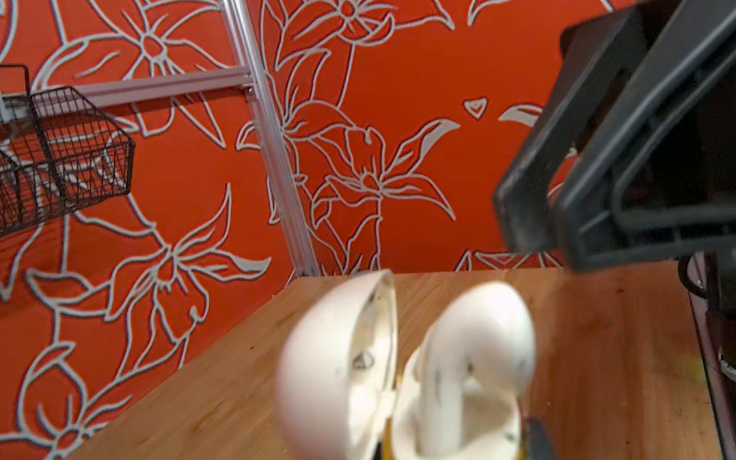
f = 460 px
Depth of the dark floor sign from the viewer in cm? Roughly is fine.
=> not in the image
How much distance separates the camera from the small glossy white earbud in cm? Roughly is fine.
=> 7
